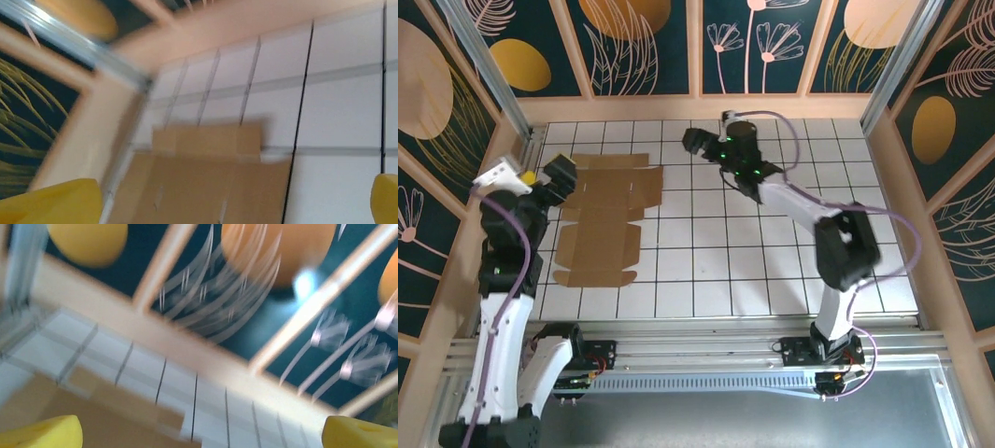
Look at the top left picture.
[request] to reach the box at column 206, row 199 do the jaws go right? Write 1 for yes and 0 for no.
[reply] 0
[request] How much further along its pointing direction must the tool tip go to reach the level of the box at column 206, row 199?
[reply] 0.221 m.
